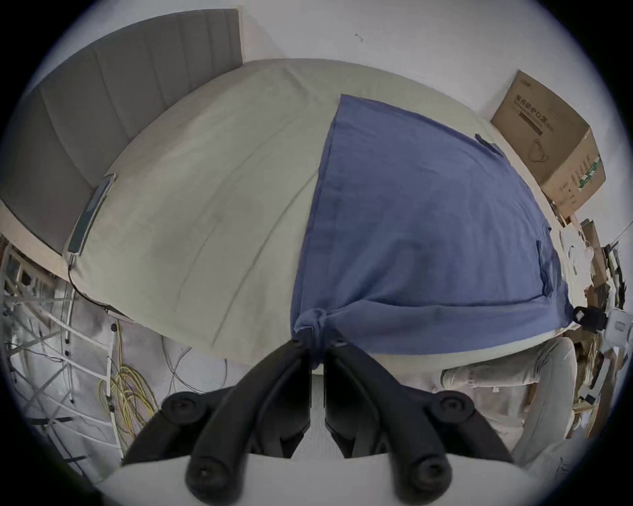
depth reading for point x=365, y=128 - 0.258 m
point x=350, y=366/point x=341, y=110 closer to camera - Point x=350, y=366
point x=468, y=273 z-depth - 0.179 m
depth reading for point x=304, y=232 - 0.183 m
depth of point x=230, y=302 - 0.156 m
depth of point x=428, y=160 - 0.241 m
